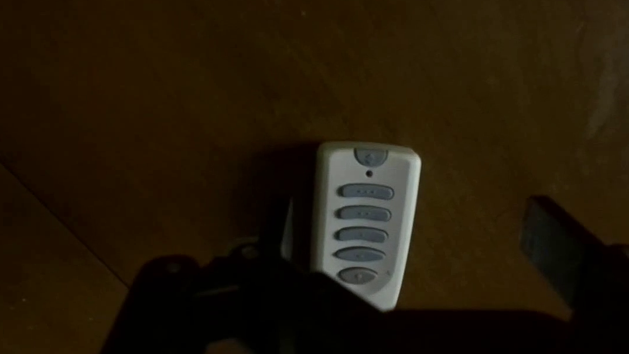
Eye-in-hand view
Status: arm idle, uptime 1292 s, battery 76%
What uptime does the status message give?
The uptime is 1292 s.
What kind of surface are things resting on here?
They are on a flat, dark brown surface that has a thin seam at the left.
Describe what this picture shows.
A small white remote with grey buttons lies on a brown surface, with the dark shapes of a gripper in front of it and to the right.
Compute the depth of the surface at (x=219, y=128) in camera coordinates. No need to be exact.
214 millimeters
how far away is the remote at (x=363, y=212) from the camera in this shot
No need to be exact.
212 millimeters
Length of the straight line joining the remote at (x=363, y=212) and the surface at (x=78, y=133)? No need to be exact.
146 millimeters
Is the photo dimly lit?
Yes, the photo is quite dark.
